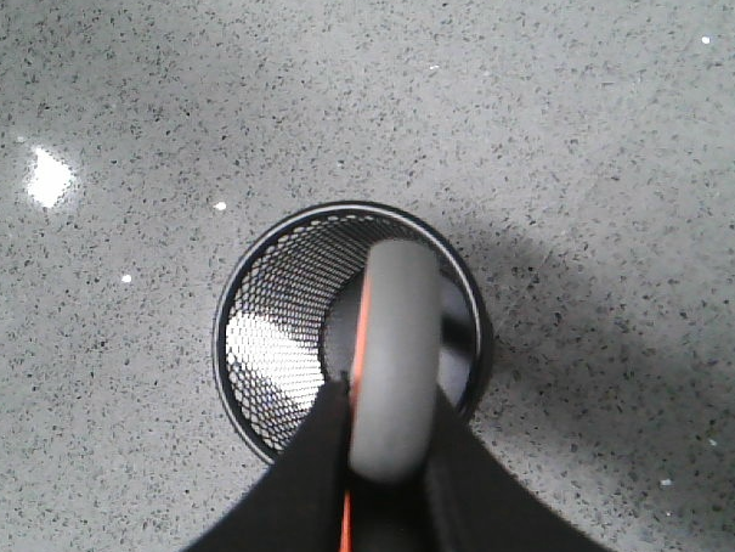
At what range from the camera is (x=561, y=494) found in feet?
0.836

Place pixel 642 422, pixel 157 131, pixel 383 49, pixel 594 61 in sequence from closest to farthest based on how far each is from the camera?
pixel 642 422
pixel 594 61
pixel 383 49
pixel 157 131

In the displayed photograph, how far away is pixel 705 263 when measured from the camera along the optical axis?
0.829 ft

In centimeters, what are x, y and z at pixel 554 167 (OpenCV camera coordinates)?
(8.6, -5.0, 27.3)

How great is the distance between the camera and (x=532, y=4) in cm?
28.6

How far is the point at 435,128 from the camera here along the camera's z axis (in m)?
0.290

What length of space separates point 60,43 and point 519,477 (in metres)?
0.344

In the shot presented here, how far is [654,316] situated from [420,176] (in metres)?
0.122

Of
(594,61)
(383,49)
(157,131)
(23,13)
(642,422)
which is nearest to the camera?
(642,422)

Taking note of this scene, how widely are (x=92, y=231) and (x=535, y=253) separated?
9.23 inches

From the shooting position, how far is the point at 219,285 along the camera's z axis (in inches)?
12.09

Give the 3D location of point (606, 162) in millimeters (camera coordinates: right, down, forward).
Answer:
(108, -51, 268)

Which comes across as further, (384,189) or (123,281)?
(123,281)

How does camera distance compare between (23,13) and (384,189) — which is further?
(23,13)

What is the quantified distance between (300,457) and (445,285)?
0.178 meters

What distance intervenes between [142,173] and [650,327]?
0.266 m

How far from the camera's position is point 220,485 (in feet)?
0.960

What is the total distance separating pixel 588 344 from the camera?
26.0 centimetres

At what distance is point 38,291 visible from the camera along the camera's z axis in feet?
1.093

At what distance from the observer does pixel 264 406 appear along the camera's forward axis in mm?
206

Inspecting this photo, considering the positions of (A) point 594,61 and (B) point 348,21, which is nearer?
(A) point 594,61

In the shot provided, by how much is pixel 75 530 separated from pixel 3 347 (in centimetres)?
10.7

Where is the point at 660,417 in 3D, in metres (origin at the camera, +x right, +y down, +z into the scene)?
(0.122, 0.059, 0.249)
